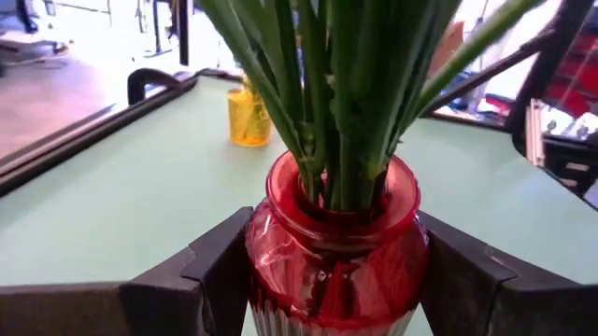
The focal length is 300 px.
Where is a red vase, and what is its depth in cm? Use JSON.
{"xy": [339, 262], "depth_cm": 7.2}
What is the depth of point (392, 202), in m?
0.08
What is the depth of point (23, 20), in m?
3.45
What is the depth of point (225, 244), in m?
0.08
